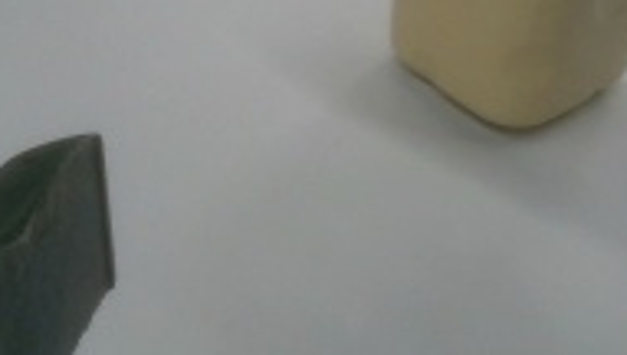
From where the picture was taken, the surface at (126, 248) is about 0.232 m away.
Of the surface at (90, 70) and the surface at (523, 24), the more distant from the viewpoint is the surface at (90, 70).
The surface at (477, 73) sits 0.267 m from the camera.
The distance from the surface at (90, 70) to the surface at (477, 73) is 0.160 m.
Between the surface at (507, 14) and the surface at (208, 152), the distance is 0.118 m.
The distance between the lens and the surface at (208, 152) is 0.265 m.
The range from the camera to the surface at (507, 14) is 0.243 m.
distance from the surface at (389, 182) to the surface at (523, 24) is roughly 0.072 m
